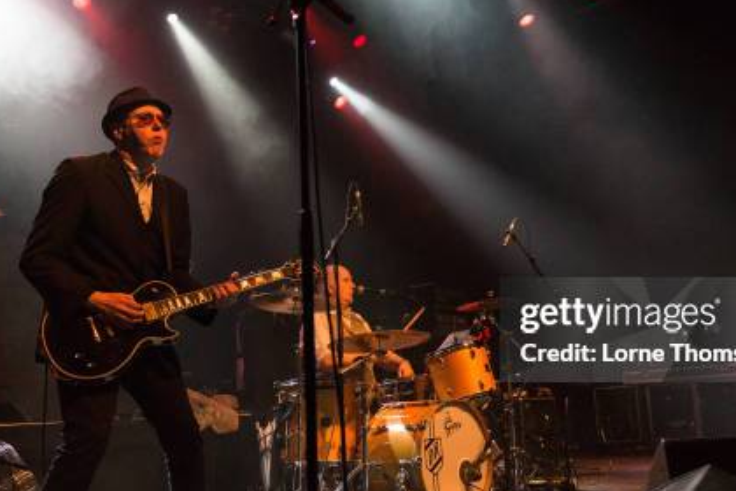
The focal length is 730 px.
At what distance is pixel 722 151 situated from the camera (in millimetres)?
11300

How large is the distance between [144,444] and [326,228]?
412 centimetres

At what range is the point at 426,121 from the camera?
1056cm

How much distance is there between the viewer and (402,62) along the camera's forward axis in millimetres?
9818

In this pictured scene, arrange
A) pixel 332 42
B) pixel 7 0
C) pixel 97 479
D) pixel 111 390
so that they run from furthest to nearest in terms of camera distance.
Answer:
1. pixel 332 42
2. pixel 7 0
3. pixel 97 479
4. pixel 111 390

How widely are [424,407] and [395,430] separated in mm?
292

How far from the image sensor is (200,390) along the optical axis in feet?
23.7

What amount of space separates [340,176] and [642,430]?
6.31 m

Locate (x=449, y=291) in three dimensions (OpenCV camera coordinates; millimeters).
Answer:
(1185, 668, 10593)

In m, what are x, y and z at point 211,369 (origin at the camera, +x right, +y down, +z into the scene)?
(-1.71, 1.35, 8.20)

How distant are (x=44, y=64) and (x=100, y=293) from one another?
4.88m

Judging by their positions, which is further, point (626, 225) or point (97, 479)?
point (626, 225)

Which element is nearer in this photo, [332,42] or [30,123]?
[30,123]

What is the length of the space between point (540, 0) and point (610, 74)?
2.21 metres

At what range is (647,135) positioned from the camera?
11872mm

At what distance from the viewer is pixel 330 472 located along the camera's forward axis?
5.61 meters

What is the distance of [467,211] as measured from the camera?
11.5 metres

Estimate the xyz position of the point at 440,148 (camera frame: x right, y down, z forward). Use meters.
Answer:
(1.10, -1.46, 10.91)

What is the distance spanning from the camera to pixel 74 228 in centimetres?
335

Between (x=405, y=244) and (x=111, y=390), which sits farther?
(x=405, y=244)

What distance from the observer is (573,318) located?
37.5 ft

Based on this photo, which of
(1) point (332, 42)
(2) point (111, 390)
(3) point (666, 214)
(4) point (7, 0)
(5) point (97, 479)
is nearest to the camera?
(2) point (111, 390)

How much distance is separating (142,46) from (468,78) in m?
4.93
